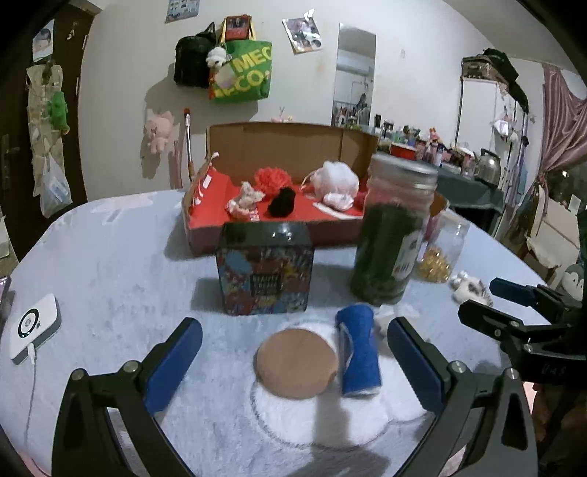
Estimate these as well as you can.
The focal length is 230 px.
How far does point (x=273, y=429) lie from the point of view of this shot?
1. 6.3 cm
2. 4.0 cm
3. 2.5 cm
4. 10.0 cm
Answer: 4
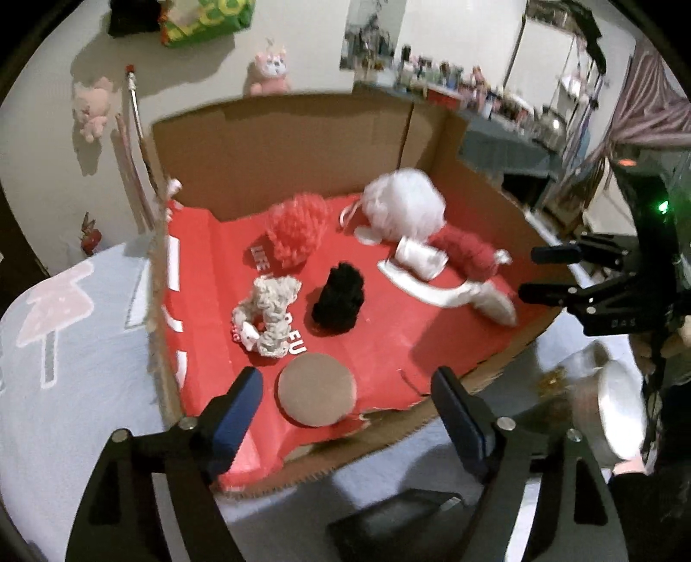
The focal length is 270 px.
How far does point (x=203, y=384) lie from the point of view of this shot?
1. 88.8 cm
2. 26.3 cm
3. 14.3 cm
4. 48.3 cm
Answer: 3
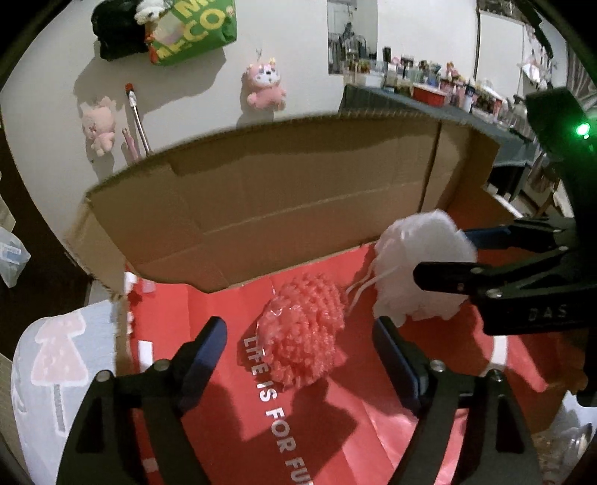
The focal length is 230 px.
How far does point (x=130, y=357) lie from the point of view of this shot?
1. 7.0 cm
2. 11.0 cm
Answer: 2
